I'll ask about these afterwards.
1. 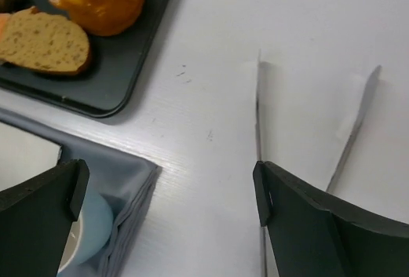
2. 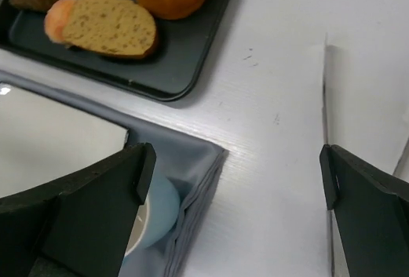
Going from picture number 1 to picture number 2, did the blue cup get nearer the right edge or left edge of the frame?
Right edge.
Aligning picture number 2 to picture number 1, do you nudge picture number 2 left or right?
Left.
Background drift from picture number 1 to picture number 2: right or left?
Right.
